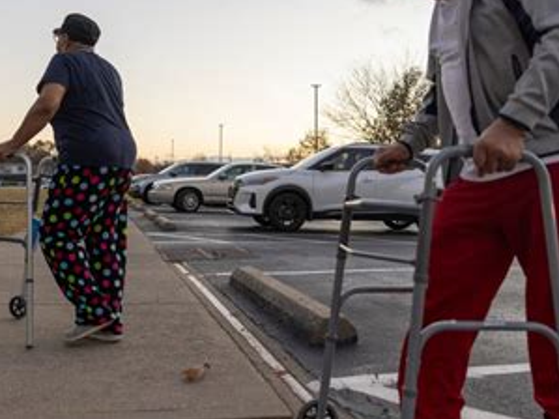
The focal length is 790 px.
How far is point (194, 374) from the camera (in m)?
3.768
